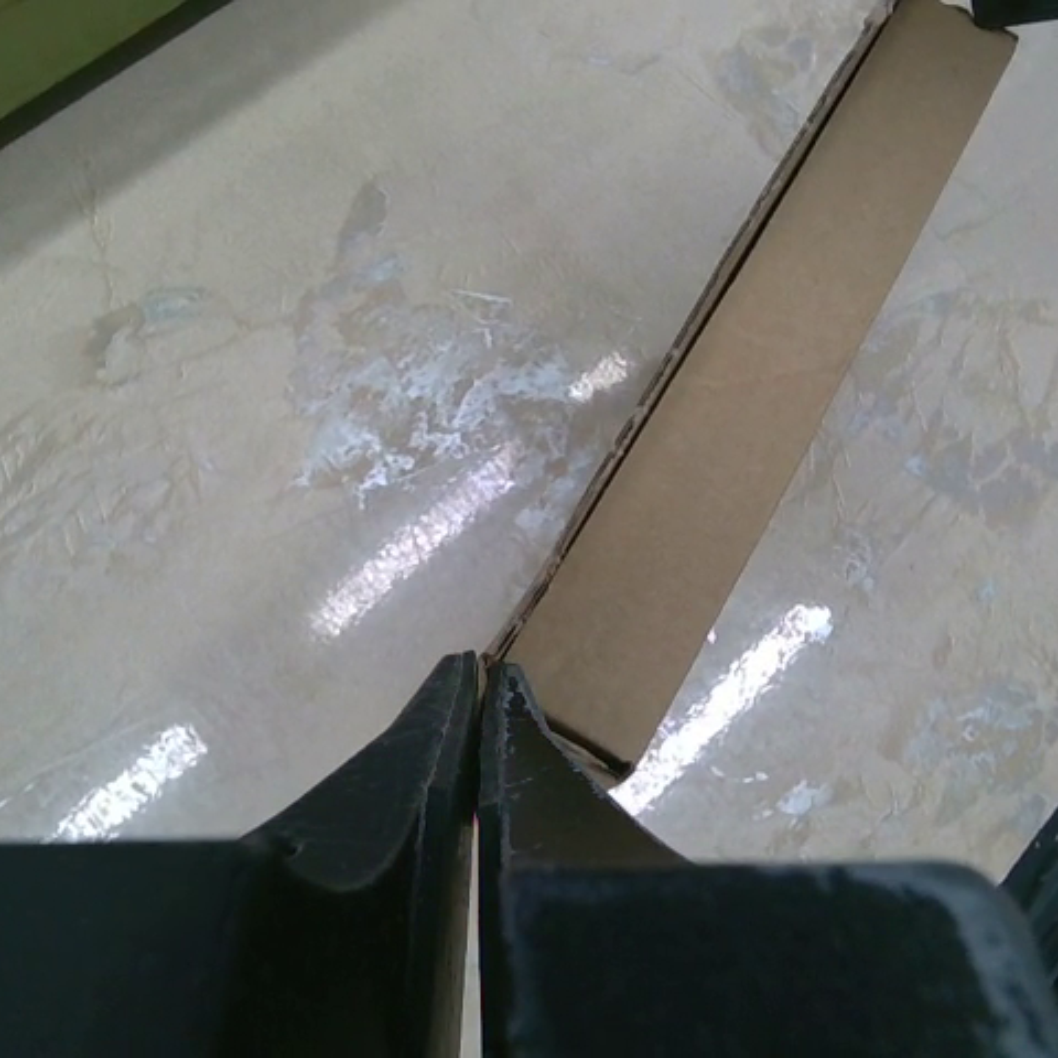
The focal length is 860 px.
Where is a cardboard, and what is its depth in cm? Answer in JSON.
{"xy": [607, 633], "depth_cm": 15.4}
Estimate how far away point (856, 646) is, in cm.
30.8
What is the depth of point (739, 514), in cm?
16.4
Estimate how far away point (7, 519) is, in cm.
27.1
